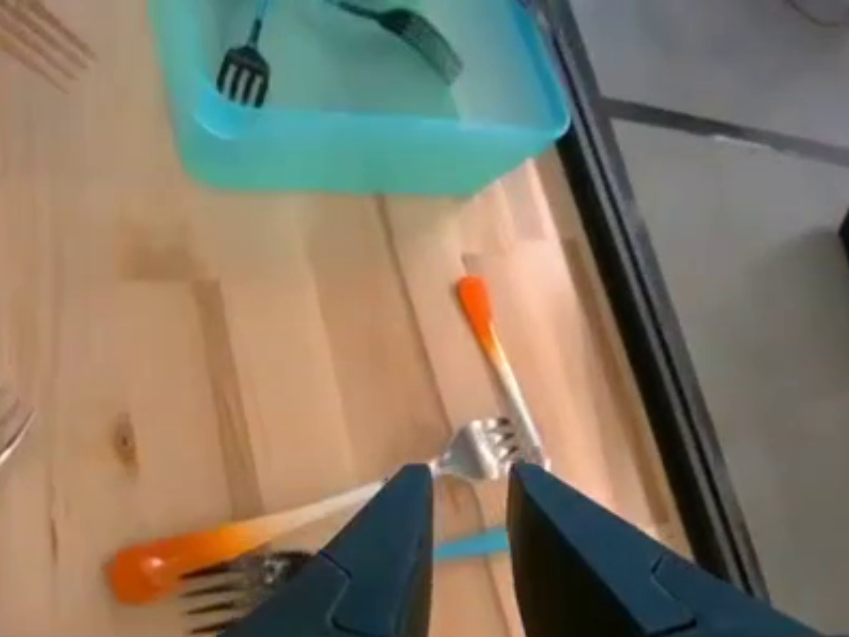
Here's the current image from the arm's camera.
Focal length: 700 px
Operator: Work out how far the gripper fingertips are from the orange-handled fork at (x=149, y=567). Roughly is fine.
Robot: 0.18 metres.
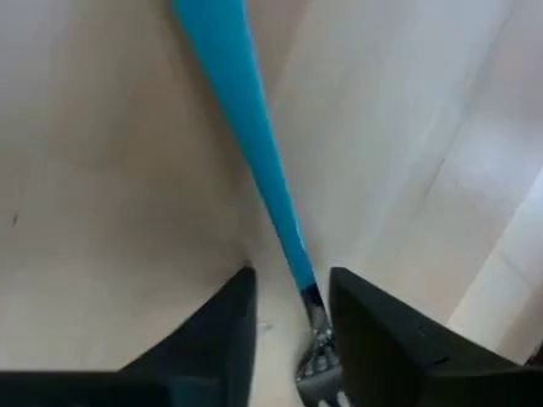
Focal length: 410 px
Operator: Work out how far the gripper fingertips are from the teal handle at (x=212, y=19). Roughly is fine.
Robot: 0.07 metres.
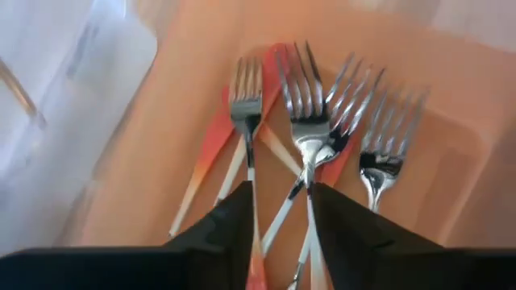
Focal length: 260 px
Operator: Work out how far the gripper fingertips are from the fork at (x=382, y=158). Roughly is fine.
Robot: 0.09 metres.
